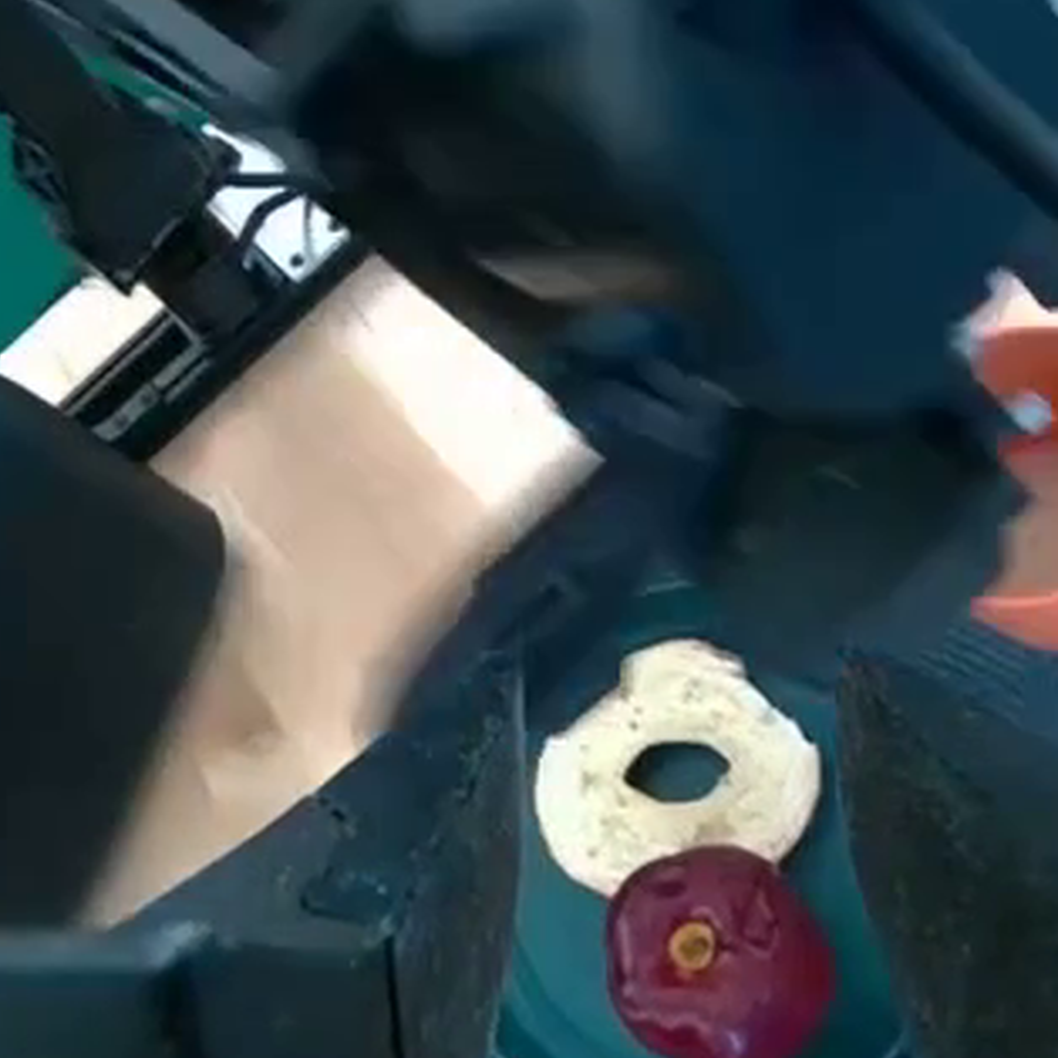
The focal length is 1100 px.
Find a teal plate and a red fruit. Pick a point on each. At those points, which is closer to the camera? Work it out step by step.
Teal plate: at (571, 1049), depth ~ 38.9 cm
Red fruit: at (719, 961), depth ~ 31.9 cm
Comparison: 31.9 < 38.9
Closer: red fruit
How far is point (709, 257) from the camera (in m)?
0.12
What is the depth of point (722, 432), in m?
0.21
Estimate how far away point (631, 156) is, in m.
0.12
